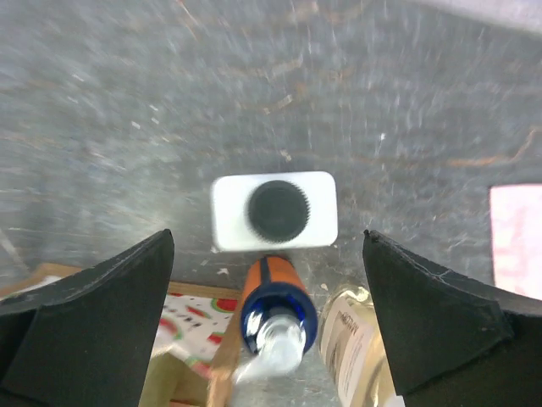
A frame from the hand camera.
Query: Measure the straight-line distance from pixel (268, 162) to pixel (328, 52). Measure in cm. A rough figure will do. Reply in plain English.
Result: Estimated: 14 cm.
Query: What depth would a depth sensor at the camera report for pixel (328, 52), in cm? A rough figure will do. Reply in plain English.
Result: 36 cm, roughly.
Query: Guess how far pixel (140, 307) is from the lens. Measure in cm. A rough figure will do. Reply in plain English.
Result: Around 11 cm.
Query: Compute the norm of the vector from pixel (30, 129) to pixel (22, 58). Measure in cm. A rough figure will do. Reply in plain English.
Result: Roughly 8 cm in a straight line.
Query: Pixel (118, 274) vs pixel (30, 129): is the first one nearer the camera?
Result: Yes.
Query: I'd like the distance from the camera to pixel (22, 58). Measure in cm. A rough figure will do. Reply in plain English.
Result: Depth: 35 cm.
Query: does pixel (158, 155) exceed 85 cm in distance from the camera
Result: No.
Query: Can you tell how far pixel (268, 162) is from the camera, in cm? A rough figure will do. Reply in plain English.
Result: About 36 cm.
